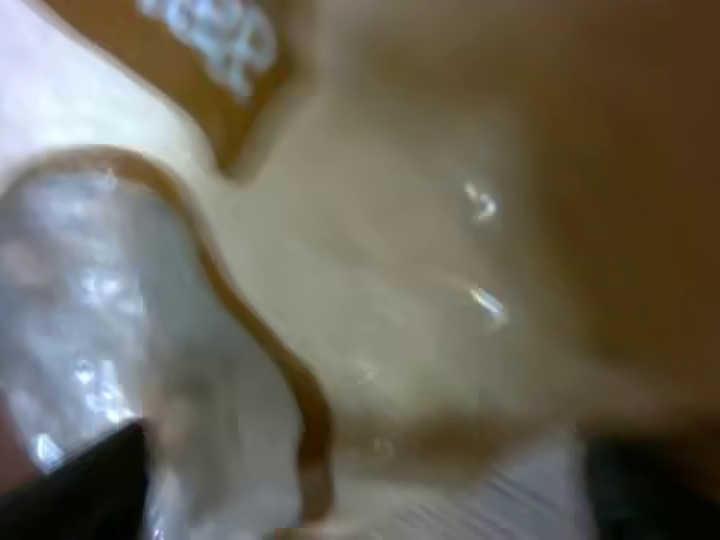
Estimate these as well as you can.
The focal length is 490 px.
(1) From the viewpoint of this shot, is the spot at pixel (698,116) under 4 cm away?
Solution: no
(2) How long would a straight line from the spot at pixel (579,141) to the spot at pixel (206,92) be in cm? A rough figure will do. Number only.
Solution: 8
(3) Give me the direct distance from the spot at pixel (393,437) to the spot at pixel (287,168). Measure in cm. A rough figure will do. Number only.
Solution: 7
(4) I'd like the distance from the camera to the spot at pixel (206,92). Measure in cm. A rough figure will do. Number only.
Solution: 11
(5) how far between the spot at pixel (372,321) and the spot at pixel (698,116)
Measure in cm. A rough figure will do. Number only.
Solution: 7
